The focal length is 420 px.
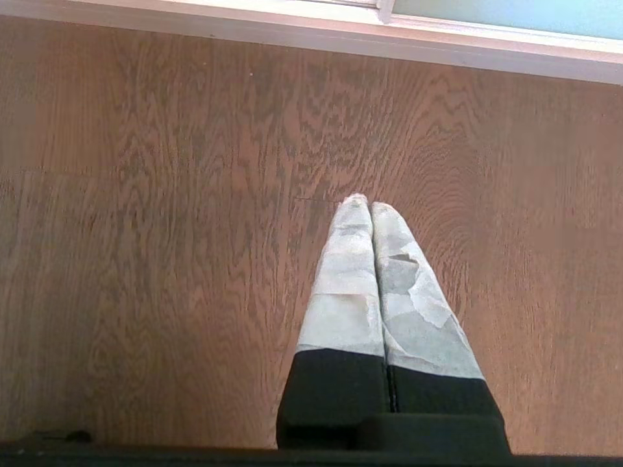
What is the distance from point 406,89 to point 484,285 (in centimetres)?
31.0

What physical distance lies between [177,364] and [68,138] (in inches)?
14.43

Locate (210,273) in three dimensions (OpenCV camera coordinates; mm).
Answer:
(-145, 58, 611)

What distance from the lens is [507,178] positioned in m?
0.604

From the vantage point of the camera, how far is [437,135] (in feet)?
1.997

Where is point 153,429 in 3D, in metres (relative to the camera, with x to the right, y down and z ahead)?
(-0.224, 0.279, 0.602)

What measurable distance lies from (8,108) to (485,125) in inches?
27.67

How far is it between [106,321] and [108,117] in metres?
0.297

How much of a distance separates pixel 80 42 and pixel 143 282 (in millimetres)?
368

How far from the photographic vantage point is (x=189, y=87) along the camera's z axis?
0.623 m

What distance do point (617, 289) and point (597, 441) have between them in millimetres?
225

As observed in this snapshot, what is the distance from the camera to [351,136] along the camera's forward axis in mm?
613

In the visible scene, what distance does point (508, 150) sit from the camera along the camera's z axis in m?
0.605

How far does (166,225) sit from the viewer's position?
61.5 centimetres

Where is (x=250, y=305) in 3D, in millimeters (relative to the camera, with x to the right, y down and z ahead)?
(-86, 103, 607)

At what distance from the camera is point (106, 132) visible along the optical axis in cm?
62.4

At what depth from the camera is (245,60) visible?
2.042 ft

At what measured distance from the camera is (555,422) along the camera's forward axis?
0.593 metres
